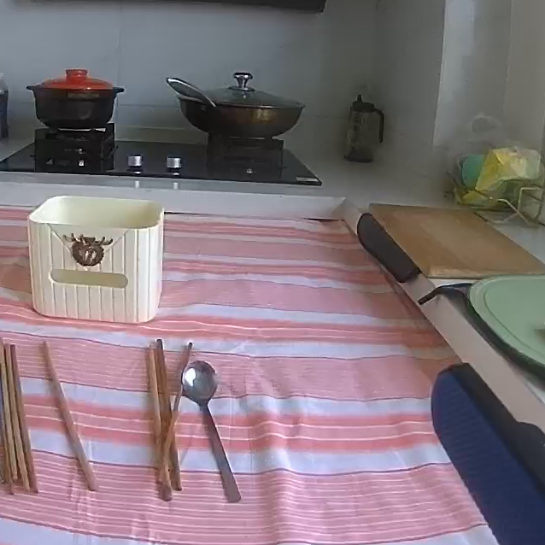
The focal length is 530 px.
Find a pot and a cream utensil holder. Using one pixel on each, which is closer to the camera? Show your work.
Pot: pixel (238, 109), depth: about 118.4 cm
Cream utensil holder: pixel (91, 249), depth: about 60.2 cm
Depths: 60.2 < 118.4
Closer to the camera: cream utensil holder
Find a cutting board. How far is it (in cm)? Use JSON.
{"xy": [452, 244], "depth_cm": 74.5}
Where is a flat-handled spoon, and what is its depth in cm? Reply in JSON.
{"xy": [201, 379], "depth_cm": 50.6}
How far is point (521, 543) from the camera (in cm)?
6.5
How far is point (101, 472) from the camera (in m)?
0.383
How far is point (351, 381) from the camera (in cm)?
52.8
